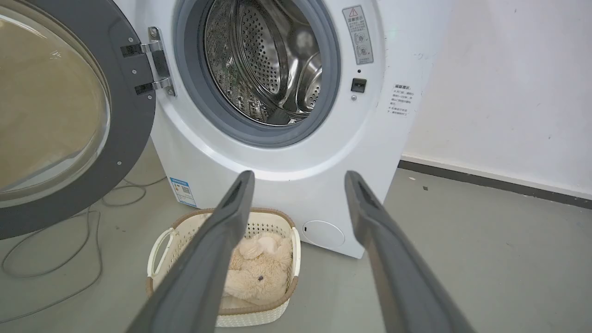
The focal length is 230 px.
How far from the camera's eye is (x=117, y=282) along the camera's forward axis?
22.43 inches

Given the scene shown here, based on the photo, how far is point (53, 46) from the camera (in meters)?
0.316

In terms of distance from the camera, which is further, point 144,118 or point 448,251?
point 448,251

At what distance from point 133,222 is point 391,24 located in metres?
0.867

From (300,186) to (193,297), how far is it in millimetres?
470

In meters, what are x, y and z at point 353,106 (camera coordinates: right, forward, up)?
(0.103, 0.397, 0.105)

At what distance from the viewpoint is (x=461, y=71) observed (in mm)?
713

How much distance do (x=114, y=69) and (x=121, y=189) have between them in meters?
0.620

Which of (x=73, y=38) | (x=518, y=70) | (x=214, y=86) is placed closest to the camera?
(x=73, y=38)

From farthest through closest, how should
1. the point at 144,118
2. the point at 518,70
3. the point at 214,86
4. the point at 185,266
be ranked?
the point at 518,70 → the point at 214,86 → the point at 144,118 → the point at 185,266

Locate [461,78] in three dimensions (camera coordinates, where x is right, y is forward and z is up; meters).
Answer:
(0.547, 0.723, 0.287)

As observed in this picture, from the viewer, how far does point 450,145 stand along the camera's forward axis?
855 millimetres

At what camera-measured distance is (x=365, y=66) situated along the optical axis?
35.6cm

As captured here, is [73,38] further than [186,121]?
No

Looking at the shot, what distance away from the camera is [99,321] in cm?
49.5

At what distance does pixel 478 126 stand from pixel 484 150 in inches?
4.19

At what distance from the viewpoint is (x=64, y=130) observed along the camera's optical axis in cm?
36.3

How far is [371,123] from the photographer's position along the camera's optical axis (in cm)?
38.6

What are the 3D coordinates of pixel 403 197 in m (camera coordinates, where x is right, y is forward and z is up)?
(0.414, 0.854, -0.119)

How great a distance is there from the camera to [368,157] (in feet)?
1.390

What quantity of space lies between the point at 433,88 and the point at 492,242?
537 mm

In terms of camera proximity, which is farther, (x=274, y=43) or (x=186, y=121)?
(x=274, y=43)

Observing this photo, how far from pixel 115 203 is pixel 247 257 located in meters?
0.618
